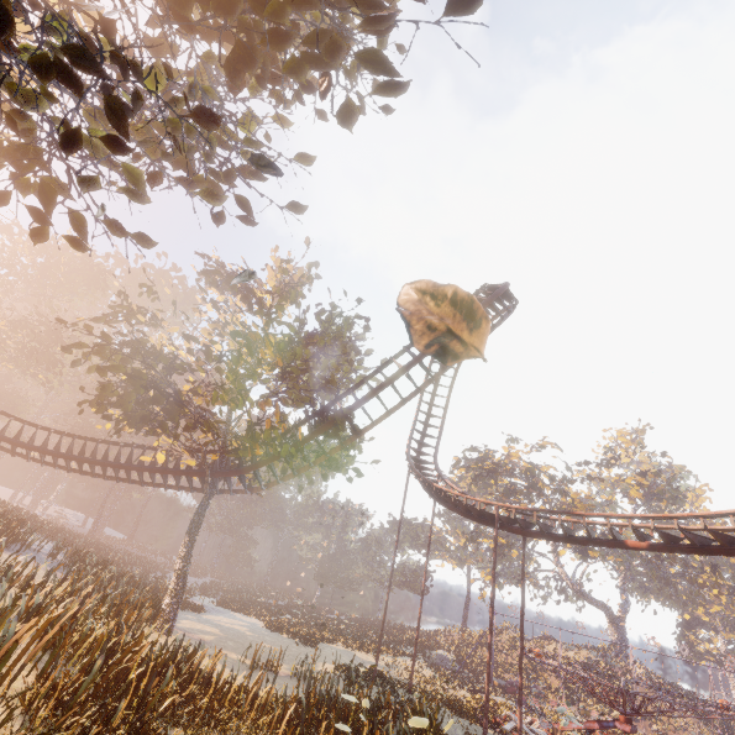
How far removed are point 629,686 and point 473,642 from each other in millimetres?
17306

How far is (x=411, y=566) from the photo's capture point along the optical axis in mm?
79708

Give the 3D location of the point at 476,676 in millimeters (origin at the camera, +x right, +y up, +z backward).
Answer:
(10975, -31192, -40180)

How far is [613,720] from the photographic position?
66.0 ft

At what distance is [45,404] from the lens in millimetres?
54327

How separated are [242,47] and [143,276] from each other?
2744 inches

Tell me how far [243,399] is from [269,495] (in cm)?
5441

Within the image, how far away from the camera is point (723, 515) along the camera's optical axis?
493 inches

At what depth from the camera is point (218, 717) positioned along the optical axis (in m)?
10.1

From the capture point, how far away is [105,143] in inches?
188

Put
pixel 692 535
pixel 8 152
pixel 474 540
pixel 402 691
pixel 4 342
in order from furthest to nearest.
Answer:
pixel 474 540, pixel 4 342, pixel 402 691, pixel 692 535, pixel 8 152

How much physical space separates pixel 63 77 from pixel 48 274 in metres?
46.4

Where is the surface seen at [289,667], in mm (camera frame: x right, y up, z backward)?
(-3987, -15361, -20279)

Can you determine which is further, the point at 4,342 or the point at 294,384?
the point at 4,342

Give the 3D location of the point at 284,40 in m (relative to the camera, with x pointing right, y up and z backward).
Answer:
(-0.85, 3.35, -4.02)

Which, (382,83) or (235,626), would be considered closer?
(382,83)

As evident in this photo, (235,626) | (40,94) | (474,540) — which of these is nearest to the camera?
(40,94)

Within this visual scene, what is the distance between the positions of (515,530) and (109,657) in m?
15.7

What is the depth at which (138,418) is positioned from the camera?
1749 centimetres

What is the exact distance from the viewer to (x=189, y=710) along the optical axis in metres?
9.38

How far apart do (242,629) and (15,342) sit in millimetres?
33761

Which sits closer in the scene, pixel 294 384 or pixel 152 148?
pixel 152 148

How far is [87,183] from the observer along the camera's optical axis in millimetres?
5150
